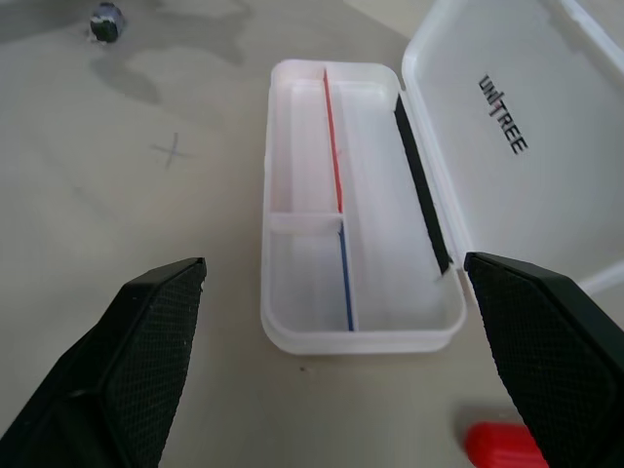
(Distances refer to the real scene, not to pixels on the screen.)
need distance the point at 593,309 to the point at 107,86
0.301 m

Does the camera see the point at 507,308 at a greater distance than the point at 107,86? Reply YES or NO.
NO

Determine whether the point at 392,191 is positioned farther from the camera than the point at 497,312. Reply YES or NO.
YES

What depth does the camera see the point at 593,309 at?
0.066 m

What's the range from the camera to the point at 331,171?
0.229 m

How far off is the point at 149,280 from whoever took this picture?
0.077 m

